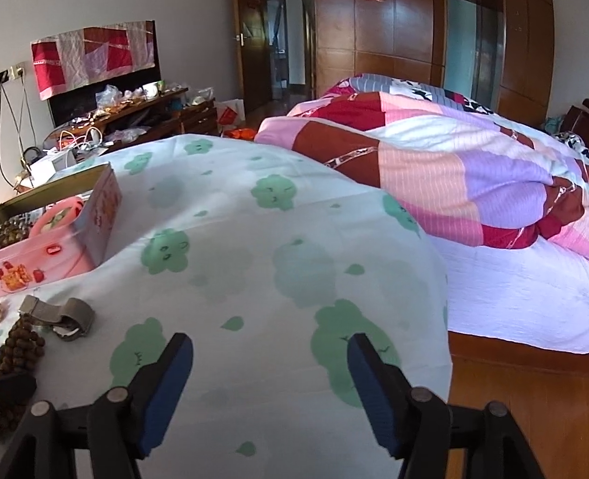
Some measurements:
In terms of distance from the camera, by what margin does the point at (467, 151) exceed the point at (294, 401) (centimetres)? -> 36.4
quick check: the point at (204, 178) or the point at (357, 124) closer to cam? -> point at (204, 178)
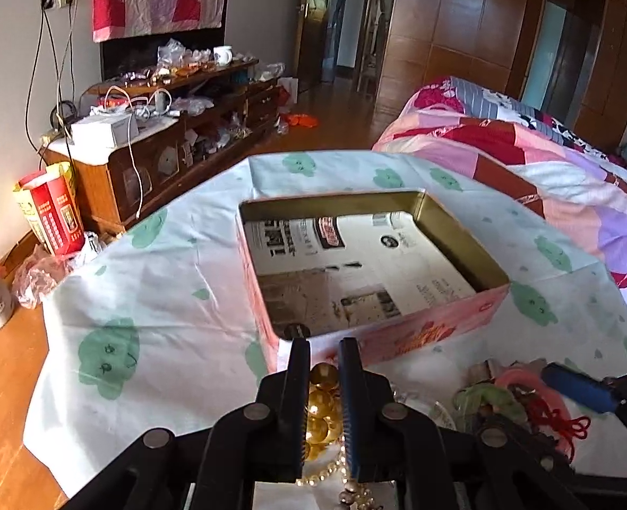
quick check: the point at (96, 95) or the point at (78, 337) closer to cam? -> point at (78, 337)
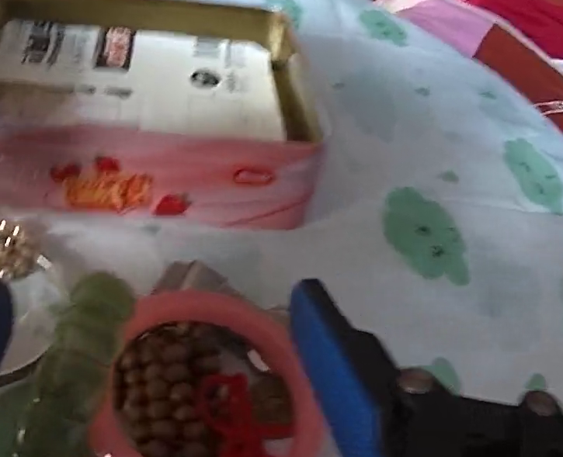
quick check: the point at (37, 378) or the point at (108, 42) closer to cam? -> point at (37, 378)
